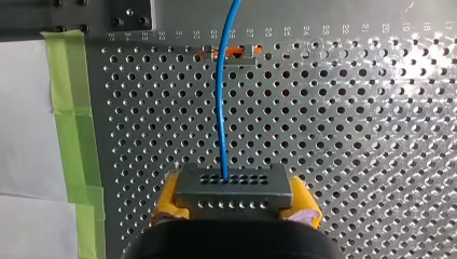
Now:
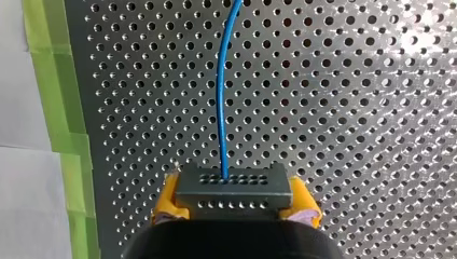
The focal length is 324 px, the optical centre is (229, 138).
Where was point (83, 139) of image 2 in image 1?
[98, 191]
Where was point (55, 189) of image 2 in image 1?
[69, 237]
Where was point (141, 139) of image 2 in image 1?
[152, 192]
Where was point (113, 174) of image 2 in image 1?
[124, 224]
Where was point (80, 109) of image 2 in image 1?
[96, 164]
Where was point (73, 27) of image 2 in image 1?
[95, 93]
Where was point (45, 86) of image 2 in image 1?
[66, 143]
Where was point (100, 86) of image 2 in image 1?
[116, 144]
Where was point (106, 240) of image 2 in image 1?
out of view
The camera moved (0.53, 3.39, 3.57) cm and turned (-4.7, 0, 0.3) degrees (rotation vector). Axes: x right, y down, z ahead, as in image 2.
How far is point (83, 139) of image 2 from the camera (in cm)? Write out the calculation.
In image 1: (98, 191)
Lens distortion: small
Without the rotation = (98, 191) rotated by (4.7, 0, -0.3) degrees = (100, 165)
Parallax in y = 165 − 139 = 26 px
Pixels from centre = 165 − 138 = 27 px
Depth = (focal length × move down − pixels from centre × move ahead) ÷ parallax = (324 × 3.39 − 27 × 3.57) ÷ 26 = (1098.36 − 96.39) ÷ 26 = 1001.97 ÷ 26 = 38.5 cm
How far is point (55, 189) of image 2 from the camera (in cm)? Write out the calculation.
In image 1: (69, 237)
Lens distortion: small
Without the rotation = (69, 237) rotated by (4.7, 0, -0.3) degrees = (73, 209)
Parallax in y = 209 − 189 = 20 px
Pixels from centre = 209 − 138 = 71 px
Depth = (focal length × move down − pixels from centre × move ahead) ÷ parallax = (324 × 3.39 − 71 × 3.57) ÷ 20 = (1098.36 − 253.47) ÷ 20 = 844.89 ÷ 20 = 42.2 cm
